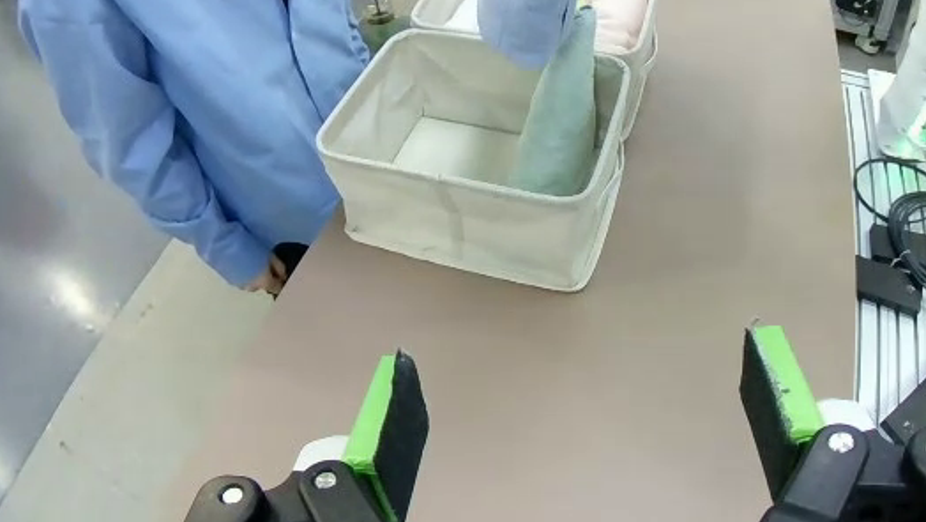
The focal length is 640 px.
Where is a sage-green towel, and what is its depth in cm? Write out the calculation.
Pixel: (557, 142)
Edges: (534, 93), (594, 108)
Apparent size = √((594 - 534)² + (108 - 93)²) = 62 px
True size ≈ 6.3 cm
Depth = focal length × true size / apparent size = 640 × 6.3 / 62 = 65.0 cm
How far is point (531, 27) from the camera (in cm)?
51.8
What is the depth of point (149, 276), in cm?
175.2
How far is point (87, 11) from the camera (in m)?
0.54
